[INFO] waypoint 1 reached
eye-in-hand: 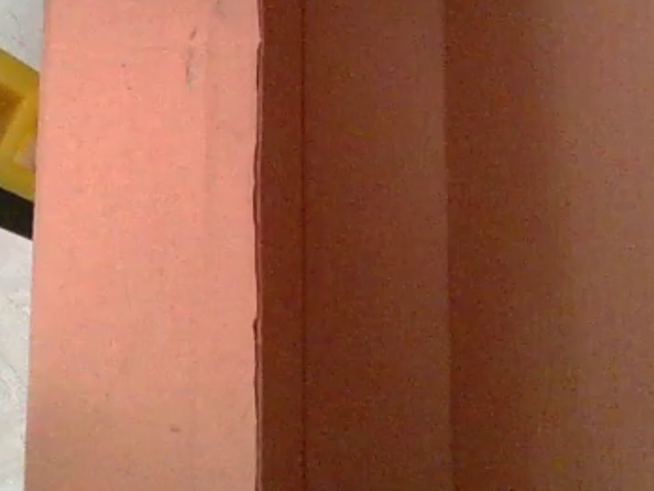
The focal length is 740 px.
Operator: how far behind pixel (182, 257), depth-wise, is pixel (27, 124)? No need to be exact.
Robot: roughly 3 centimeters
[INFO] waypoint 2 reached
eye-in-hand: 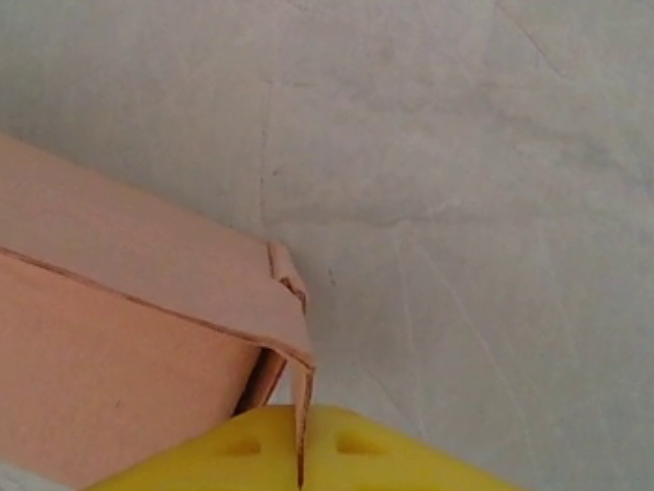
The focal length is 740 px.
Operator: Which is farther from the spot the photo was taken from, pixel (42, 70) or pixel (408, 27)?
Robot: pixel (42, 70)
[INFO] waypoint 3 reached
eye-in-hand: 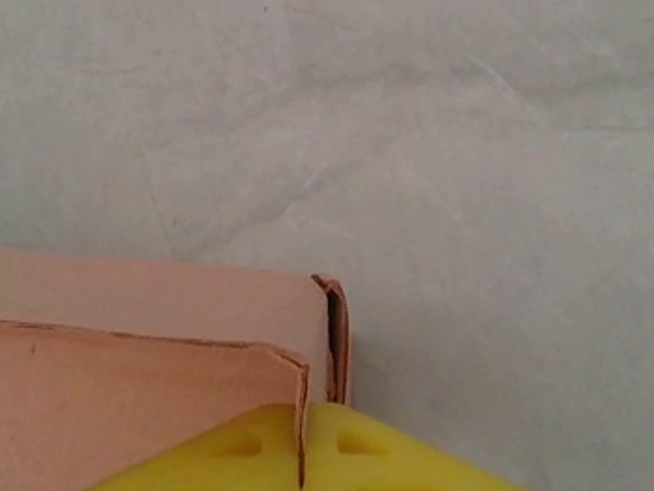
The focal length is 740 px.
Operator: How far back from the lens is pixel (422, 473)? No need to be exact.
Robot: roughly 8 centimeters
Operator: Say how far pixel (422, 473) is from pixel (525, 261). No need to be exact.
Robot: roughly 13 centimeters
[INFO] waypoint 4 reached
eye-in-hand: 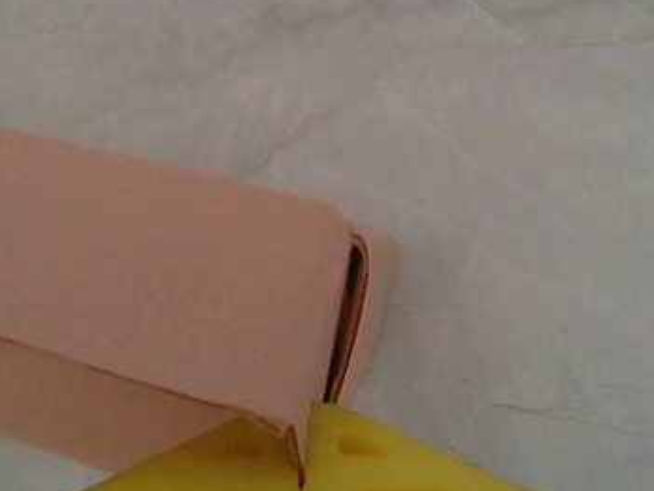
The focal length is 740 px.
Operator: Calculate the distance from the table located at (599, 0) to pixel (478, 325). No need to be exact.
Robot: roughly 9 centimeters
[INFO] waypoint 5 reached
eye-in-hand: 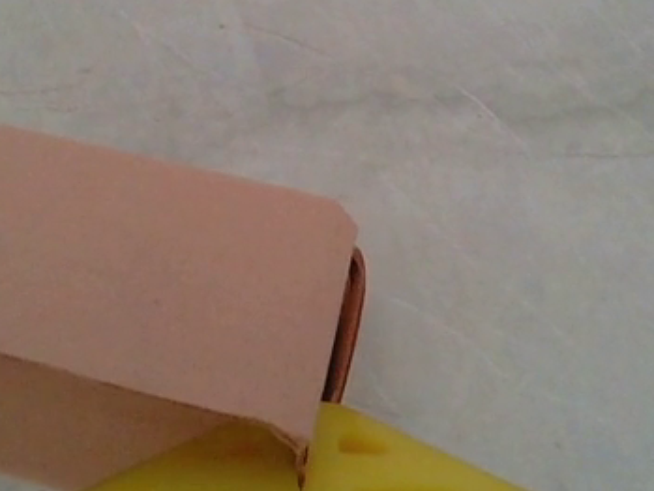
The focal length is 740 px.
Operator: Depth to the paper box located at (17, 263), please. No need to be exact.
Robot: roughly 9 centimeters
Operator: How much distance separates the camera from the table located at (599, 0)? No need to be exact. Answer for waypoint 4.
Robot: roughly 20 centimeters
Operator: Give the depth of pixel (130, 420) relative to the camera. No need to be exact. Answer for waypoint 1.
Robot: roughly 9 centimeters
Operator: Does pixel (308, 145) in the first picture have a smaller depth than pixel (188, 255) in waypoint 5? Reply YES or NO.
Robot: NO
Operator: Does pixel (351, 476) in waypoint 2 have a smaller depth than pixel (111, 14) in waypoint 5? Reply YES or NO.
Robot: YES
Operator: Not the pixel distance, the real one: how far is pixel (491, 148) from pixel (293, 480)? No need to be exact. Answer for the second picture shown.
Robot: roughly 14 centimeters
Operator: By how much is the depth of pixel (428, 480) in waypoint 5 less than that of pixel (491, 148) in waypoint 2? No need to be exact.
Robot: 12 centimeters
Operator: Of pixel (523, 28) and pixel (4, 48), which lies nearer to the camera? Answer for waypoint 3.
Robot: pixel (523, 28)
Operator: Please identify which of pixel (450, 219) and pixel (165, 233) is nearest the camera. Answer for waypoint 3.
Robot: pixel (450, 219)
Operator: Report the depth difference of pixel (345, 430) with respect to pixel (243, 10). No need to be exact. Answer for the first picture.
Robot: roughly 11 centimeters
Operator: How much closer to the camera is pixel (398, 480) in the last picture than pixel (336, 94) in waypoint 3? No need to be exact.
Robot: 14 centimeters
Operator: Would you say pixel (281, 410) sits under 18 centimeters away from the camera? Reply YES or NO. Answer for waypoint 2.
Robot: YES
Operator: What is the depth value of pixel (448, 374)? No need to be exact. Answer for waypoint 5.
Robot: roughly 20 centimeters
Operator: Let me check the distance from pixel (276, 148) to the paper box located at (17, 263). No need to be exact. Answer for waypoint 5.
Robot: roughly 12 centimeters
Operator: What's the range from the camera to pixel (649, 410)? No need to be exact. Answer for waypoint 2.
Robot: roughly 18 centimeters
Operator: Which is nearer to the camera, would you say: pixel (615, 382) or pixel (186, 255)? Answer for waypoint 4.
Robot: pixel (186, 255)
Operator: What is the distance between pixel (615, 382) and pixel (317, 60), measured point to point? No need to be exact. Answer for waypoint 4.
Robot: roughly 12 centimeters
